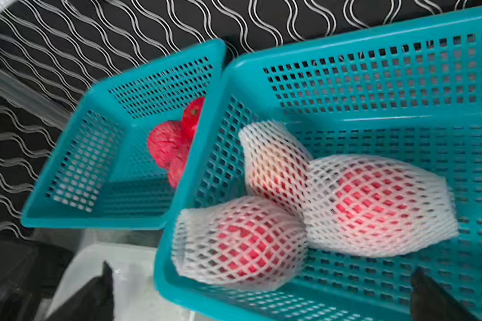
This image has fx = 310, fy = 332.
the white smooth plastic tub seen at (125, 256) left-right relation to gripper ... left
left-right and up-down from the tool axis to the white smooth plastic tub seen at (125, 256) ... 176 mm to the left, 229 mm down
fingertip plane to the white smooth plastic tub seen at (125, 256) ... 212 mm
